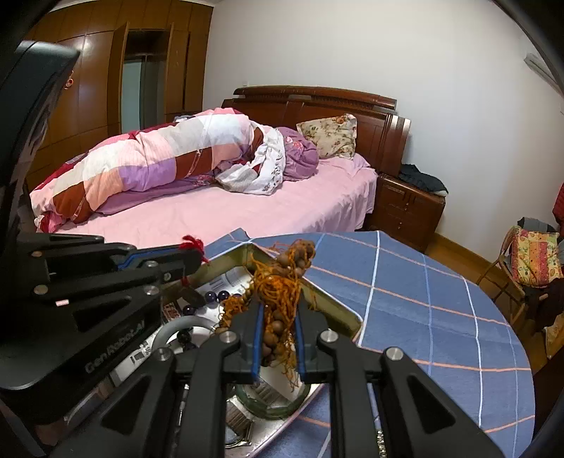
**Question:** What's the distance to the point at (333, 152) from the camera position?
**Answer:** Around 1383 mm.

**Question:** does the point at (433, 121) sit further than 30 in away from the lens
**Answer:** Yes.

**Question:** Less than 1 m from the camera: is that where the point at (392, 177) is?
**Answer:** No.

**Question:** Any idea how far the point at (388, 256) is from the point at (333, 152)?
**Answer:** Around 1275 mm.

